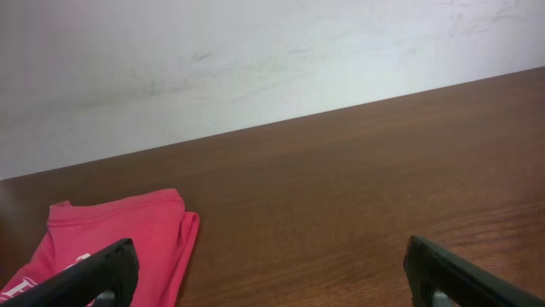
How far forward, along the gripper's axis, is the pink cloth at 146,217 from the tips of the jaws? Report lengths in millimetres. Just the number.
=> 202
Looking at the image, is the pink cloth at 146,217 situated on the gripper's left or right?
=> left
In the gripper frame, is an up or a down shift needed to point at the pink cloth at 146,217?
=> down
